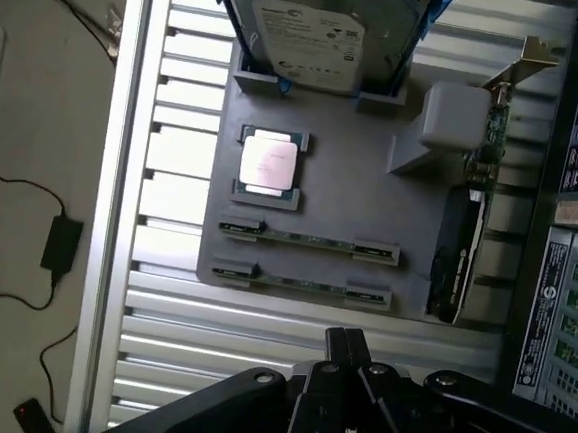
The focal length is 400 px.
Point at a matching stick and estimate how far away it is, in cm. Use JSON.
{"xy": [300, 282], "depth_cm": 32.2}
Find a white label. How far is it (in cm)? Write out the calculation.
Location: (315, 34)
Edges: (260, 36), (361, 58)
Size in the image = sqrt((361 - 260)**2 + (58 - 36)**2) = 103 px
True size ~ 6.3 cm
Distance = focal length * true size / size in the image = 400 * 6.3 / 103 = 24.5 cm
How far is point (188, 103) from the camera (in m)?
0.333
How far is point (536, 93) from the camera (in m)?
0.328
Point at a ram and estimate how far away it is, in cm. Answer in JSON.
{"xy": [310, 242], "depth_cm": 30.7}
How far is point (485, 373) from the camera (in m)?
0.338
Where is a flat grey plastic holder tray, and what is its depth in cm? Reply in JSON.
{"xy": [325, 159], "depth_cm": 32.4}
